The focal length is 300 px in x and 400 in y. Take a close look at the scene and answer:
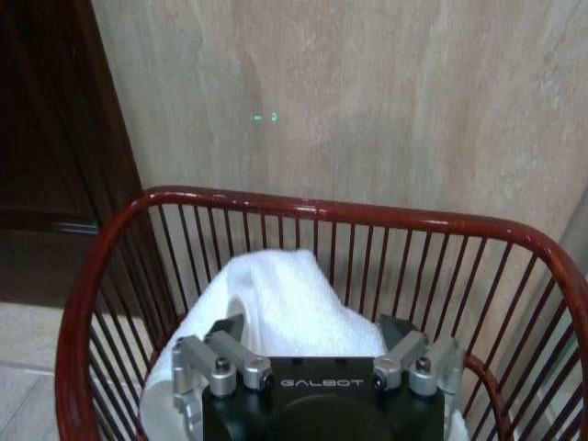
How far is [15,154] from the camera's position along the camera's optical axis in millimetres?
478

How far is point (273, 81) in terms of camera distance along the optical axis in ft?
0.916

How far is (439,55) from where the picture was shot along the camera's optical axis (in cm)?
25.1

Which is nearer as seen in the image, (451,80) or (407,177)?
(451,80)

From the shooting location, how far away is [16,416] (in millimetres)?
584

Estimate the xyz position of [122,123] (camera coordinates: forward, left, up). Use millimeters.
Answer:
(317, 188, 82)

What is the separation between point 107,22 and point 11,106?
289mm

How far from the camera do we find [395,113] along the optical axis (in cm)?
27.8

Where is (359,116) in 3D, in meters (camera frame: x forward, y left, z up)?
(0.283, -0.057, 0.078)

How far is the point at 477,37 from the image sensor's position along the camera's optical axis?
24.2cm

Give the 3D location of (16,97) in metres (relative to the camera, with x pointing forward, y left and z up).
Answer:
(0.423, 0.400, 0.136)

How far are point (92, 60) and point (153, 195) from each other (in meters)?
0.115

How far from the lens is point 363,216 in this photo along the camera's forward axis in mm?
261

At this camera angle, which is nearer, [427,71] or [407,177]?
[427,71]

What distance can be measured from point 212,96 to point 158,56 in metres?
0.056

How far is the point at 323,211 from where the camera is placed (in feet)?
0.868

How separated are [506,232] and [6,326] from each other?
3.140 feet

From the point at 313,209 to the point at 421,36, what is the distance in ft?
0.457

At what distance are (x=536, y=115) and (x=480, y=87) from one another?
0.172 ft

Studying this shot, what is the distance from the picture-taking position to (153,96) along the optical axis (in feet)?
0.984
